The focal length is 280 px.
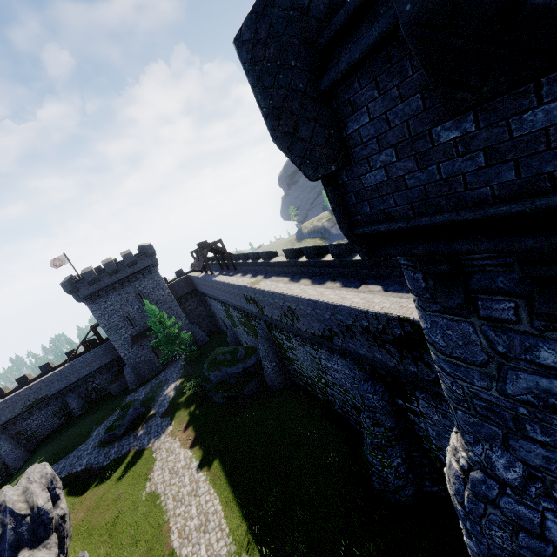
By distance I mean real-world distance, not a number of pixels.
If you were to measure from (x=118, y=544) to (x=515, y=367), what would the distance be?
78.6ft

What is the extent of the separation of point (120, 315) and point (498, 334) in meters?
43.2

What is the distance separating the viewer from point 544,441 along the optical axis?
363 cm

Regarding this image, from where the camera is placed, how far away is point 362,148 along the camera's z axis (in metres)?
3.10

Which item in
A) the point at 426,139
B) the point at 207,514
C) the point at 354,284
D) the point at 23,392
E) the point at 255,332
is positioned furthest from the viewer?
the point at 23,392

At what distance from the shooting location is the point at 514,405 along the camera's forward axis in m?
3.72

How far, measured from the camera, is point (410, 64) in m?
2.32

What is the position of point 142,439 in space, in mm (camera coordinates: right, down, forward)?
(-13113, 15459, 26812)

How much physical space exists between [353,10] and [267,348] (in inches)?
936

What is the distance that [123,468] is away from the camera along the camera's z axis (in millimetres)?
23938

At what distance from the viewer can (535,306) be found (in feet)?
9.05

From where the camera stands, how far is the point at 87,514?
2025cm

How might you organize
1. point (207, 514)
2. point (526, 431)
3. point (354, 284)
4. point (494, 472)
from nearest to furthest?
point (526, 431), point (494, 472), point (354, 284), point (207, 514)

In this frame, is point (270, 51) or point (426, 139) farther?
point (270, 51)

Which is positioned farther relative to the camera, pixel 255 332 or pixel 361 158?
pixel 255 332

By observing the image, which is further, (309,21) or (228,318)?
(228,318)

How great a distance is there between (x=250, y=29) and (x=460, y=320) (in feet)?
14.3

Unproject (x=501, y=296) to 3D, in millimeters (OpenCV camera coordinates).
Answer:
(2524, 202, 3148)

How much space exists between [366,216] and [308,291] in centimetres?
1072

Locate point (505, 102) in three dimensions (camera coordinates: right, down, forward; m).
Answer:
(1.60, -1.24, 1.96)

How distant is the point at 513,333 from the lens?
3248 millimetres

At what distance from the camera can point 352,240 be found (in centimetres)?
388

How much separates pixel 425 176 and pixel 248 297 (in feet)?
64.5
